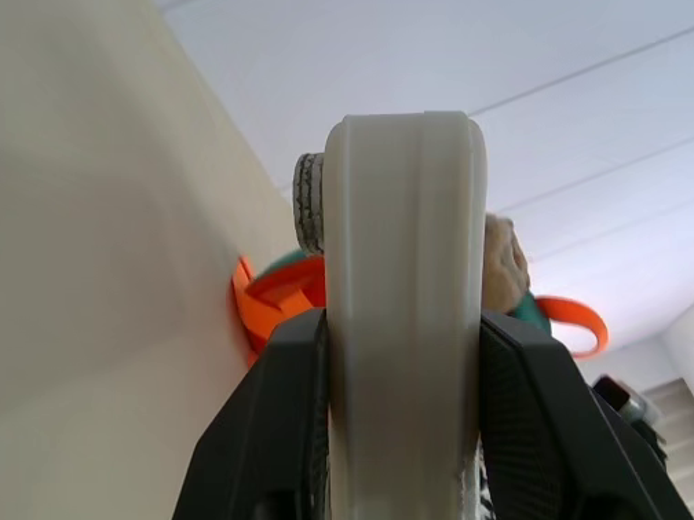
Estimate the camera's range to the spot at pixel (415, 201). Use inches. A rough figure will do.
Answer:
Approximately 3 in.
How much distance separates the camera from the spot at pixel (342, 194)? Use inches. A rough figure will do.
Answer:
About 3 in.
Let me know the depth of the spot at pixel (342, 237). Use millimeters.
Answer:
Roughly 88 mm from the viewpoint.
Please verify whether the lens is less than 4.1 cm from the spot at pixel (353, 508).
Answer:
no
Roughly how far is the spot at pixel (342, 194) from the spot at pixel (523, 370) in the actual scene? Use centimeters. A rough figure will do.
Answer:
I get 4 cm.
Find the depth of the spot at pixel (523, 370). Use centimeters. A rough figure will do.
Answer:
Roughly 7 cm from the viewpoint.
